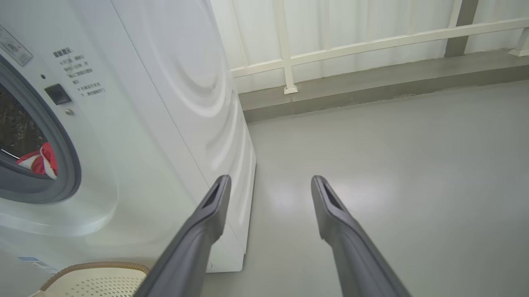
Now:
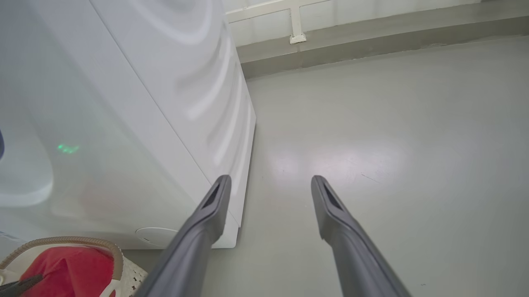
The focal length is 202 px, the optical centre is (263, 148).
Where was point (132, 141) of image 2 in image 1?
[183, 186]
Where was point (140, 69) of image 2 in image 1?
[188, 139]
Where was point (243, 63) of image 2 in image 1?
[245, 111]
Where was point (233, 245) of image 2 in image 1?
[239, 269]
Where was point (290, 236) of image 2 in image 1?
[288, 261]
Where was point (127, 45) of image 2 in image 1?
[182, 126]
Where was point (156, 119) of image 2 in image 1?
[195, 170]
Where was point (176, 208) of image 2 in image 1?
hidden
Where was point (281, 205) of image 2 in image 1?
[280, 235]
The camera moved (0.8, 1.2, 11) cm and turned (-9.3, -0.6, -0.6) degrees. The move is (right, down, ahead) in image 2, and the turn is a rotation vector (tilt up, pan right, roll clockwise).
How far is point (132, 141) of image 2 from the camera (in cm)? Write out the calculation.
Same point in image 1: (183, 186)
Lens distortion: small
Without the rotation = (183, 186) rotated by (9.3, 0.6, 0.6) degrees = (187, 152)
Parallax in x = 187 − 132 = 55 px
Pixels from centre = 187 − 263 = -76 px
Depth = (focal length × move right − pixels from centre × move ahead) ÷ parallax = (202 × 0.8 − (-76) × 11) ÷ 55 = (161.6 − (-836)) ÷ 55 = 997.6 ÷ 55 = 18.1 cm
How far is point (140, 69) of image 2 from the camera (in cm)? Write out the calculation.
Same point in image 1: (188, 139)
Lens distortion: small
Without the rotation = (188, 139) rotated by (9.3, 0.6, 0.6) degrees = (189, 105)
Parallax in x = 189 − 140 = 49 px
Pixels from centre = 189 − 263 = -74 px
Depth = (focal length × move right − pixels from centre × move ahead) ÷ parallax = (202 × 0.8 − (-74) × 11) ÷ 49 = (161.6 − (-814)) ÷ 49 = 975.6 ÷ 49 = 19.9 cm
